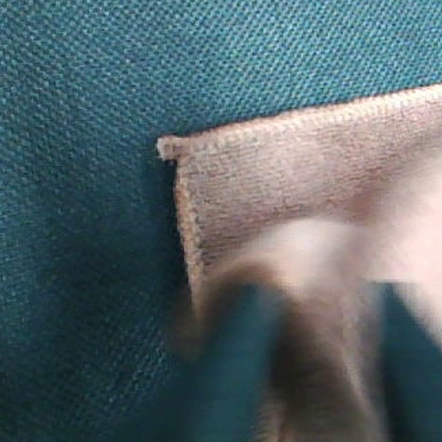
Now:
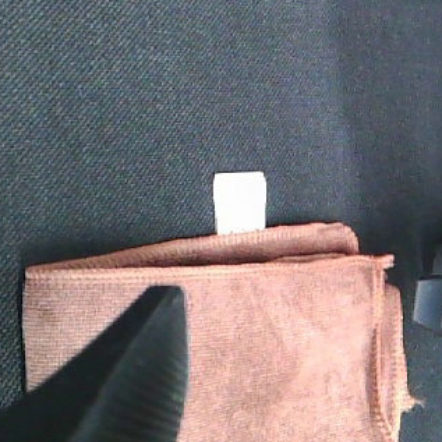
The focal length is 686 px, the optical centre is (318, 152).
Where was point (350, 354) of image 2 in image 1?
out of view
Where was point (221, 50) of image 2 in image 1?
out of view
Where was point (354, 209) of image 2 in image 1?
out of view
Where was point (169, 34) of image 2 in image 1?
out of view
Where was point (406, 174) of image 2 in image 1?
out of view
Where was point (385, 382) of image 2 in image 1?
out of view
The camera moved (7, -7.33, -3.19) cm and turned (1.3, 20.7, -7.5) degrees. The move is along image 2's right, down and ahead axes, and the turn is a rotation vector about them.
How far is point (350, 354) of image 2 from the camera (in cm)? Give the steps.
Match in image 1: out of view, so can't triangulate
Estimated depth ≈ 34.3 cm
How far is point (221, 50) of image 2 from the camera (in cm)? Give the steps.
Match in image 1: out of view, so can't triangulate
Estimated depth ≈ 31.4 cm
